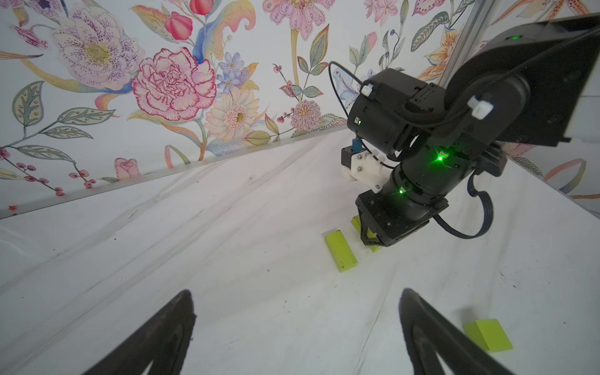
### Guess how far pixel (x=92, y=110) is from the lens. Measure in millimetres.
About 397 millimetres from the camera.

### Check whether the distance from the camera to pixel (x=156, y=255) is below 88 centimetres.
Yes

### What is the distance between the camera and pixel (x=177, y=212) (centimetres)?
Depth: 41.7 centimetres.

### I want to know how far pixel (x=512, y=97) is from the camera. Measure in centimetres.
Somewhere near 12.3 centimetres.

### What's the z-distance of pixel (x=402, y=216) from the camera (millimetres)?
Around 253 millimetres.

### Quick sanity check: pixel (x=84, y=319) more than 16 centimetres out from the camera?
Yes

